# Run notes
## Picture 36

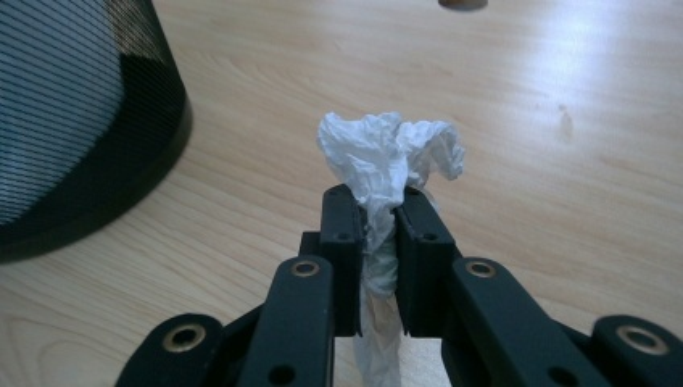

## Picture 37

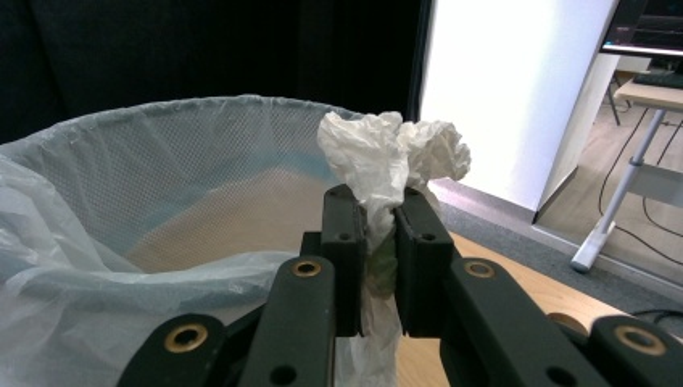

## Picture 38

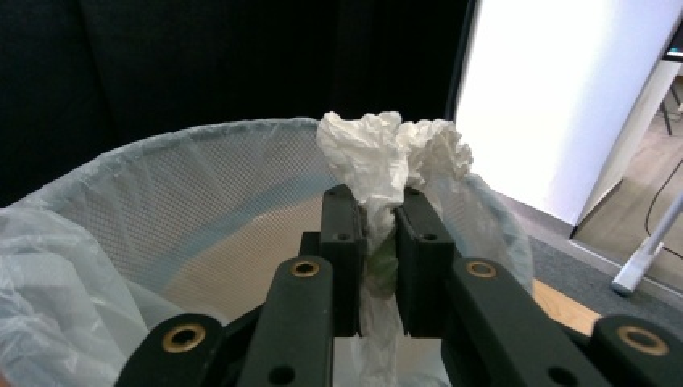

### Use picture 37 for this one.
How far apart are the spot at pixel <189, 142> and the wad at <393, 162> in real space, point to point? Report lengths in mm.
approximately 249 mm

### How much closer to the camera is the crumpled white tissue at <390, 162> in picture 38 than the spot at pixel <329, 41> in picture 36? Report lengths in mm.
209 mm

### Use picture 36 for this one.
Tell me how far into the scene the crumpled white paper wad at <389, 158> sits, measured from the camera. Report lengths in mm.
approximately 100 mm

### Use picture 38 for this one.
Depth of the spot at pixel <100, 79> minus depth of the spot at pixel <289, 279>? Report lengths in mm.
approximately 968 mm

